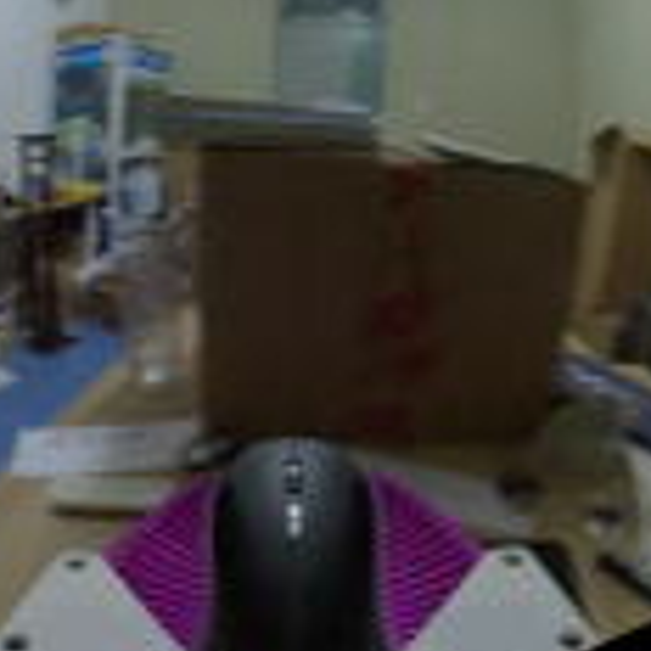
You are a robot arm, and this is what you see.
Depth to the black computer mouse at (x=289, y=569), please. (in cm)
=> 11.5 cm.
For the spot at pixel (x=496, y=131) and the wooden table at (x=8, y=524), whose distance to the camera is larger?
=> The spot at pixel (x=496, y=131).
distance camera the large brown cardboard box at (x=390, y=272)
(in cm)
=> 47.0 cm.
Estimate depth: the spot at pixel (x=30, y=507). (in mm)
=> 369 mm.
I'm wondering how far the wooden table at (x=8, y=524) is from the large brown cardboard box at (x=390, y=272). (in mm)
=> 431 mm.
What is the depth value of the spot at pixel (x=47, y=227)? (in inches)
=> 90.9 in.
